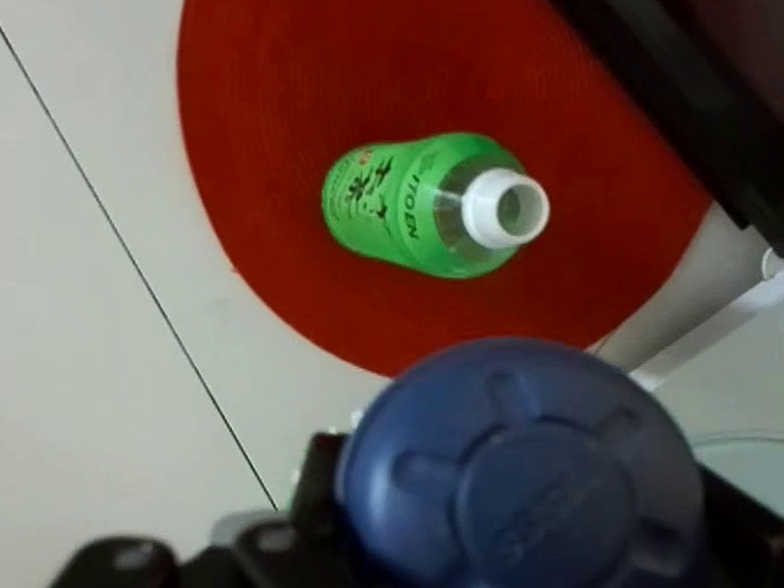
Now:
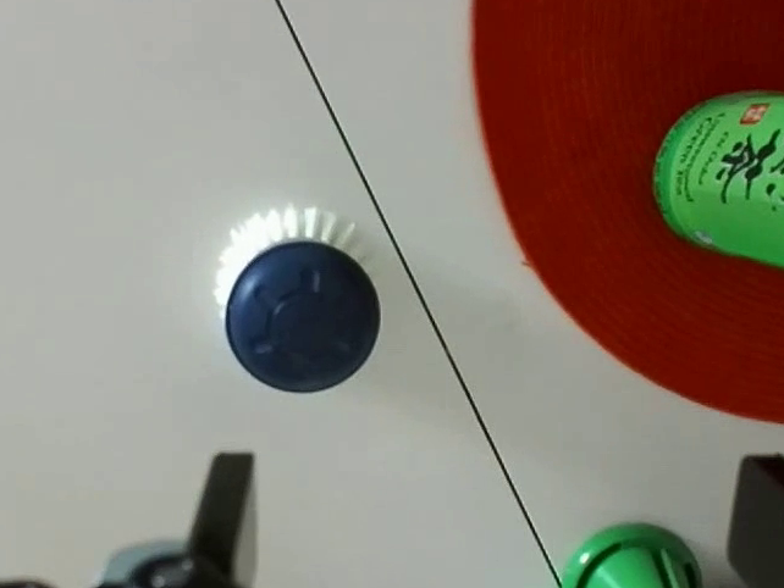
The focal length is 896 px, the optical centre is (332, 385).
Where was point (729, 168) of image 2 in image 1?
[350, 194]
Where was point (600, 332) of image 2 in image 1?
[295, 320]
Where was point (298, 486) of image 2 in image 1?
[68, 454]
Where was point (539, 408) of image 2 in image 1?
[255, 381]
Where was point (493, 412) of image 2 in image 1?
[220, 386]
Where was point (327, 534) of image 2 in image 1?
[95, 492]
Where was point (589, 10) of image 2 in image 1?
[262, 84]
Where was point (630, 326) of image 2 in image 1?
[317, 315]
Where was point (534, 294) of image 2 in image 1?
[243, 294]
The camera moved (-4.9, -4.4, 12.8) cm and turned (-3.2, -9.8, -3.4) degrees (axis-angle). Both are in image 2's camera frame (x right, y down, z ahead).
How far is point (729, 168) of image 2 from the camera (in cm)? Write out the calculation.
Match in image 1: (350, 194)
Lens distortion: small
With the camera's turn undone = (350, 194) rotated by (3.2, 9.8, 3.4) degrees = (520, 143)
Parallax in x = 520 - 729 = -209 px
Pixels from centre = 520 - 332 = 188 px
Depth = (focal length × move right - pixels from centre × move ahead) / parallax = (896 × (-4.9) - 188 × 12.8) / (-209) = (-4390.4 - 2406.4) / (-209) = -6796.8 / (-209) = 32.5 cm
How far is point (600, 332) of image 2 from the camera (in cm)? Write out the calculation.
Match in image 1: (295, 320)
Lens distortion: small
With the camera's turn undone = (295, 320) rotated by (3.2, 9.8, 3.4) degrees = (455, 271)
Parallax in x = 455 - 600 = -145 px
Pixels from centre = 455 - 332 = 123 px
Depth = (focal length × move right - pixels from centre × move ahead) / parallax = (896 × (-4.9) - 123 × 12.8) / (-145) = (-4390.4 - 1574.4) / (-145) = -5964.8 / (-145) = 41.1 cm
